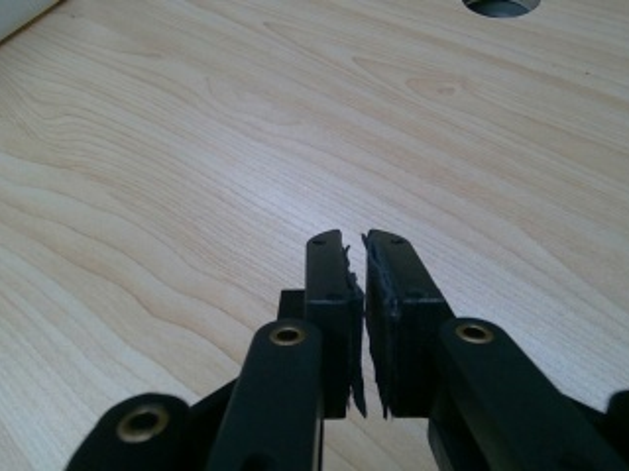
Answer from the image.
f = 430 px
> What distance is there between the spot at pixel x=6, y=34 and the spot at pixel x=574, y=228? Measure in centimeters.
About 39.2 centimeters apart.
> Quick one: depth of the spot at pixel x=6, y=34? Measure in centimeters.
31.2 centimeters, roughly.
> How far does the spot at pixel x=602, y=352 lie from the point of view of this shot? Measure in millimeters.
Looks like 161 millimeters.
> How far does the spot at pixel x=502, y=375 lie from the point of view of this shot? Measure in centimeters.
That's 6.0 centimeters.
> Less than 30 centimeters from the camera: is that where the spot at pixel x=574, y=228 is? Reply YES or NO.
YES
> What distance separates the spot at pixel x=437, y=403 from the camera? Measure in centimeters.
Its depth is about 7.4 centimeters.
